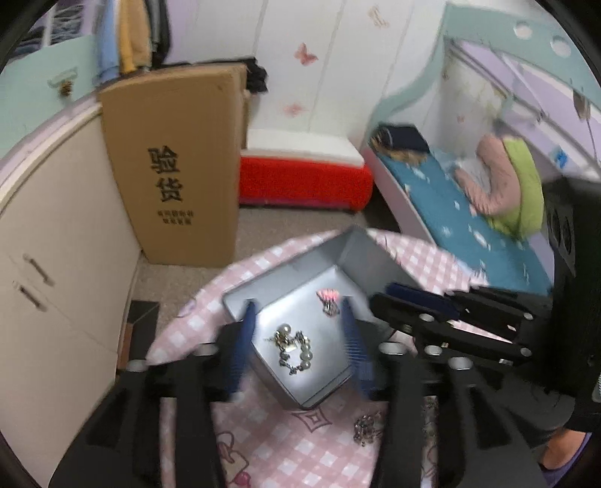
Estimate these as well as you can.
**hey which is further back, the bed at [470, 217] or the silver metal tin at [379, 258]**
bed

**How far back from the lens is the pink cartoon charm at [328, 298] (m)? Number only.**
0.232

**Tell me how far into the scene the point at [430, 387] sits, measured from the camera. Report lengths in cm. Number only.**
6.4

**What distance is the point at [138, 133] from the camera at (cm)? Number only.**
51.2

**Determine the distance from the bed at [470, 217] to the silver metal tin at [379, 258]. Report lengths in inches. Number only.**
47.5

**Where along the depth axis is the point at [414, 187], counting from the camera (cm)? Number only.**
103.6

